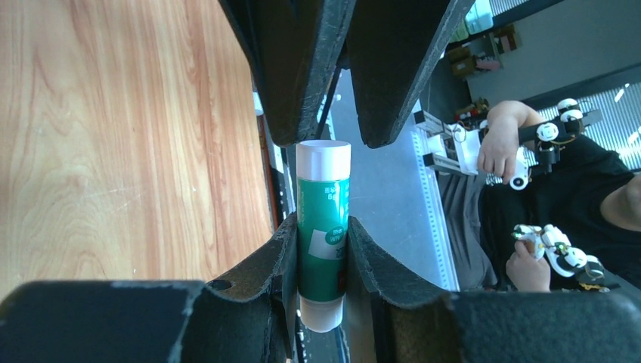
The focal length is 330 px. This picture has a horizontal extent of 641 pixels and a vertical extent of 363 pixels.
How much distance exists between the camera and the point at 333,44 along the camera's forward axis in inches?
3.29

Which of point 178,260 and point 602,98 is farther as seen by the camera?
point 602,98

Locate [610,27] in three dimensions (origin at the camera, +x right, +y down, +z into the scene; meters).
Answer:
(3.553, -1.965, 4.048)

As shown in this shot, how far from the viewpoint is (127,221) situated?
229 millimetres

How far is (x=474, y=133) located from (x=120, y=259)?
1005 millimetres

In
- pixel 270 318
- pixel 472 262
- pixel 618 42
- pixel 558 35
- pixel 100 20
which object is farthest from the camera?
pixel 558 35

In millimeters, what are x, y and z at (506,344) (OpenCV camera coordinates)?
(17, 15, 30)

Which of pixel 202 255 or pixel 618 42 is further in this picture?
pixel 618 42

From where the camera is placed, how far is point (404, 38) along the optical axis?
11.3 cm

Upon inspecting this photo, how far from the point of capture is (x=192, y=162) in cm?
28.2

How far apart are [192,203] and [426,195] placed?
594mm

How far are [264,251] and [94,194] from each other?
18.0 centimetres

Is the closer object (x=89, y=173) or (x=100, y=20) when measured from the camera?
(x=89, y=173)

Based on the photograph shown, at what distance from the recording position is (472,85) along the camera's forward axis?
5337 mm

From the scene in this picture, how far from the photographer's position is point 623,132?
3.257m

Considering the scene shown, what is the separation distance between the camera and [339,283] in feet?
0.406

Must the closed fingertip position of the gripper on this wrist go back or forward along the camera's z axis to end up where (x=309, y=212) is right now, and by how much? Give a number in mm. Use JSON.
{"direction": "back", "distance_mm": 34}

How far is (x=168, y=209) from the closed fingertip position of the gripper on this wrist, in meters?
0.163

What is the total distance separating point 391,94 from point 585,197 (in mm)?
1122

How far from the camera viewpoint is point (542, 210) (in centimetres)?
101.6

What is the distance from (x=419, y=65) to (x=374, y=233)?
42.1cm

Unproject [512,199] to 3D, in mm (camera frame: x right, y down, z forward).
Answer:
(625, 49, 1093)

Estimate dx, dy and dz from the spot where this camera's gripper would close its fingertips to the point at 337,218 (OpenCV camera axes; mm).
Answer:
(5, -6, -33)

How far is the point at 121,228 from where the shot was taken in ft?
0.739

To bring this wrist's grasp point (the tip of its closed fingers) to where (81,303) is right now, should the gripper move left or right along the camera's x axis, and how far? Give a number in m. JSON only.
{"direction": "left", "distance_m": 0.023}

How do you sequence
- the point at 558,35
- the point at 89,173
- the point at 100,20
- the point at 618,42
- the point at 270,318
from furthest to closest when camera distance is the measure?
1. the point at 558,35
2. the point at 618,42
3. the point at 100,20
4. the point at 89,173
5. the point at 270,318

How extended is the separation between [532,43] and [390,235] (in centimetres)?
549.9
